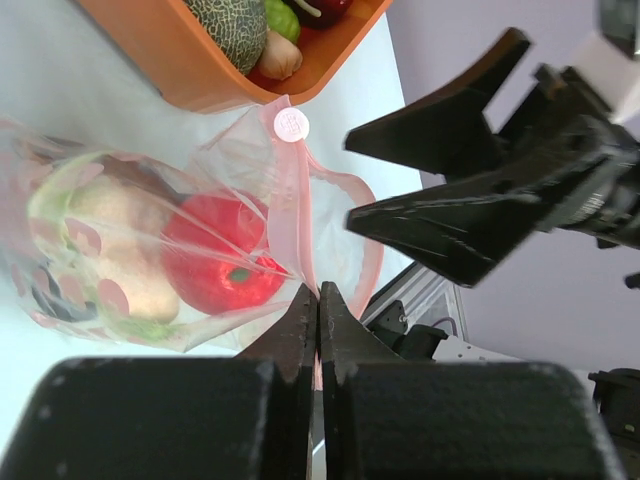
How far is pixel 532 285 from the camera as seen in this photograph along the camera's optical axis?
757 mm

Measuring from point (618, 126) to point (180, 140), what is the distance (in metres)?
0.40

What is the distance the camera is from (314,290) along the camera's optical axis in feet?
0.43

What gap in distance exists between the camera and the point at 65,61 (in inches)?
14.28

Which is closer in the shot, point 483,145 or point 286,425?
point 286,425

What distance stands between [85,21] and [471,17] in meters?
0.57

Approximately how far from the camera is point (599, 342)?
71.0 cm

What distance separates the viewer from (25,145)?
335 millimetres

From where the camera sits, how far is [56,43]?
1.174 ft

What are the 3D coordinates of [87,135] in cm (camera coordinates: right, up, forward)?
(-22.5, 10.0, 37.8)

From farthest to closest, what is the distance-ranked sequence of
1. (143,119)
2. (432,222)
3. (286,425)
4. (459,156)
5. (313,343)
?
(143,119)
(459,156)
(432,222)
(313,343)
(286,425)

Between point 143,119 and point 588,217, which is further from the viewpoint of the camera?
point 143,119

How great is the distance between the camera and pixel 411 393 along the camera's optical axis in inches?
1.24

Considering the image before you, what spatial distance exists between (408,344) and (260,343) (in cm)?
53.8

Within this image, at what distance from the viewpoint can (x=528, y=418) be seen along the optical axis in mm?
30

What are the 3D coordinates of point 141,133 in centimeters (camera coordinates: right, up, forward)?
(-18.7, 11.1, 41.2)

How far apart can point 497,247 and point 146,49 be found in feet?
1.10
